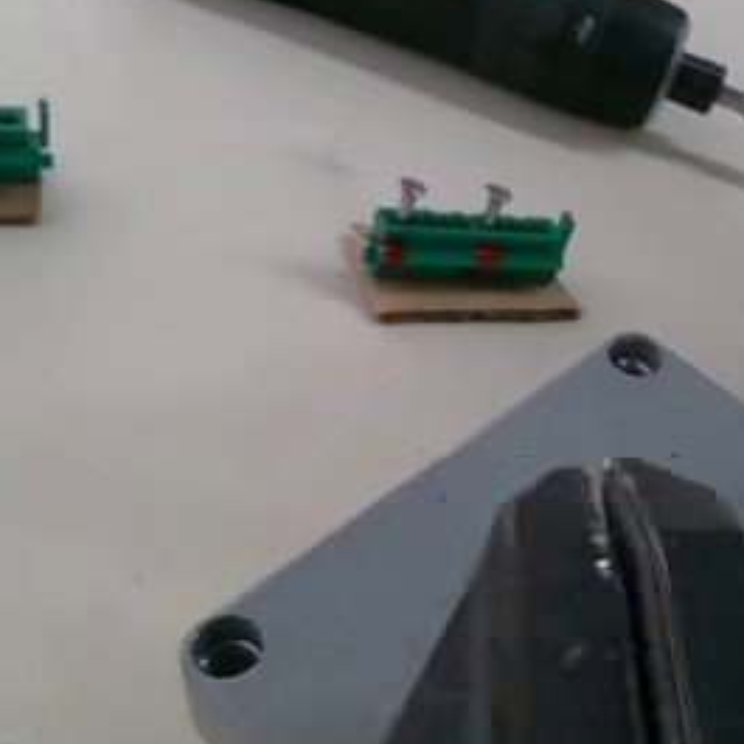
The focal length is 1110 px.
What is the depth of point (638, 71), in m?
0.309
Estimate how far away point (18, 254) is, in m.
0.217
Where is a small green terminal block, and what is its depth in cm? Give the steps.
Position in the image: (414, 245)
Opposite edges: (372, 228), (571, 238)
Size in the image = sqrt((571 - 372)^2 + (238 - 228)^2) = 199 px
Physical size: about 4.6 cm
Distance = focal length * physical size / size in the image = 1110 * 4.6 / 199 = 25.7 cm
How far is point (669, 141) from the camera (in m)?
0.328
